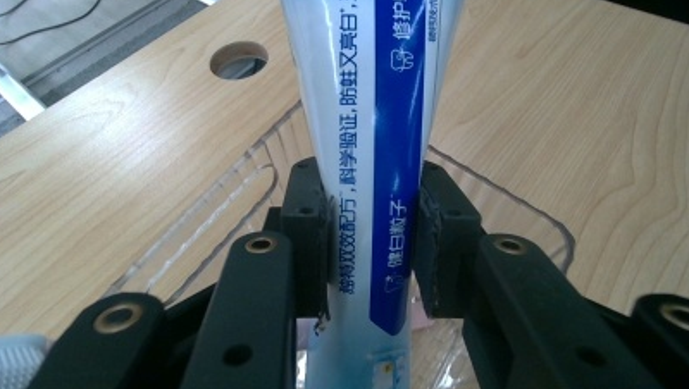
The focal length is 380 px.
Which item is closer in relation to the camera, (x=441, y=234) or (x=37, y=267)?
(x=441, y=234)

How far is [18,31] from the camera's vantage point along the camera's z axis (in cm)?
135.3

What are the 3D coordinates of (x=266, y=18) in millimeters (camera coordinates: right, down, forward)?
(-71, -161, 338)

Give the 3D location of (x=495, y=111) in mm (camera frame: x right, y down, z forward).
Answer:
(108, -60, 268)

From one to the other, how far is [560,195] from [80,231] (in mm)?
297

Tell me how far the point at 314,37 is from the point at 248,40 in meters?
0.266

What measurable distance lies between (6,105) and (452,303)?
61.37 inches

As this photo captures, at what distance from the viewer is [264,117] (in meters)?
0.273

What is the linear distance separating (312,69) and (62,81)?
4.856 ft

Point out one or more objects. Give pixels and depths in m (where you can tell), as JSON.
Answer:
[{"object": "blue-and-white toothpaste tube", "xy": [376, 117], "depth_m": 0.085}, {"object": "clear plastic box", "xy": [259, 172]}]

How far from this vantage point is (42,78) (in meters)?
1.214

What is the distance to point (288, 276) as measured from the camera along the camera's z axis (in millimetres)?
66

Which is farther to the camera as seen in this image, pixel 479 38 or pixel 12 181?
pixel 479 38

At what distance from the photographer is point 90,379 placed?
0.155ft

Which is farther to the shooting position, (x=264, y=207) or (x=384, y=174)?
(x=264, y=207)

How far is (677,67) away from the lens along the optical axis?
0.932 ft

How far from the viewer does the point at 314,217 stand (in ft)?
0.261

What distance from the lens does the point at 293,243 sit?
0.081 metres
